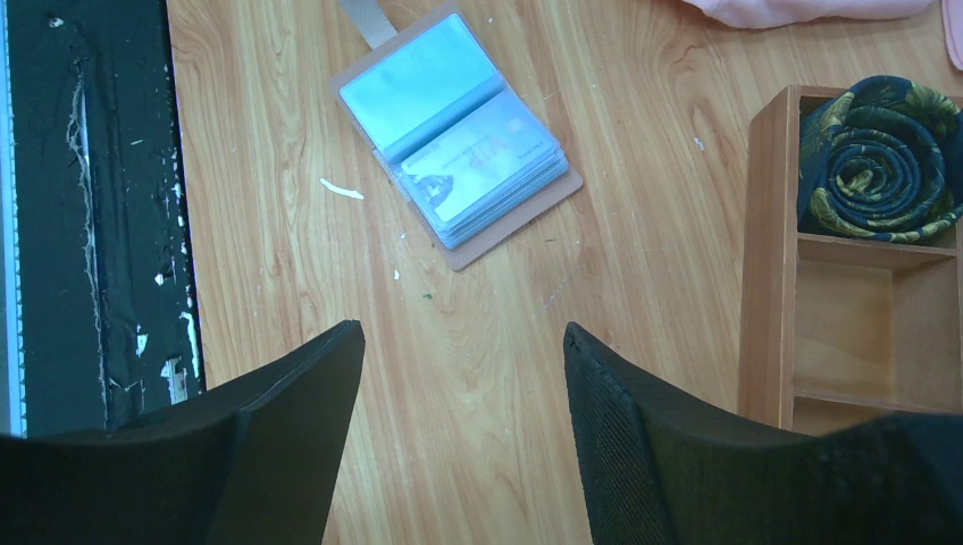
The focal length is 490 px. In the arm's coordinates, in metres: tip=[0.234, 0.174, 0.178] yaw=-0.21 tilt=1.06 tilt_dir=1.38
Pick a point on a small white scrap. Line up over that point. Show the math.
Small white scrap: at (352, 193)
Where the gripper would land: (474, 350)
Error right in the image ≈ -0.084 m
Error up in the image ≈ 0.106 m
Image right, in the arm's axes = (cos(yaw), sin(yaw)) = (cos(-0.21), sin(-0.21)) = (0.978, -0.208)
Image up, in the arm's axes = (-sin(yaw), cos(yaw)) = (0.208, 0.978)
Move = error right × image right + error up × image up = -0.084 × (0.978, -0.208) + 0.106 × (0.208, 0.978) = (-0.060, 0.121) m
New position = tip + move = (0.234, 0.174) + (-0.060, 0.121) = (0.174, 0.295) m
Length of the move = √((-0.060)² + 0.121²) = 0.135 m
Lined up before the move (within 0.02 m)? 0.135 ≥ 0.02, so no
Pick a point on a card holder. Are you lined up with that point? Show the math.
Card holder: at (466, 150)
Where the gripper would land: (474, 350)
Error right in the image ≈ -0.006 m
Error up in the image ≈ 0.126 m
Image right, in the arm's axes = (cos(yaw), sin(yaw)) = (cos(-0.21), sin(-0.21)) = (0.978, -0.208)
Image up, in the arm's axes = (-sin(yaw), cos(yaw)) = (0.208, 0.978)
Move = error right × image right + error up × image up = -0.006 × (0.978, -0.208) + 0.126 × (0.208, 0.978) = (0.020, 0.124) m
New position = tip + move = (0.234, 0.174) + (0.020, 0.124) = (0.254, 0.298) m
Length of the move = √(0.020² + 0.124²) = 0.126 m
Lined up (within 0.02 m)? 0.126 ≥ 0.02, so no
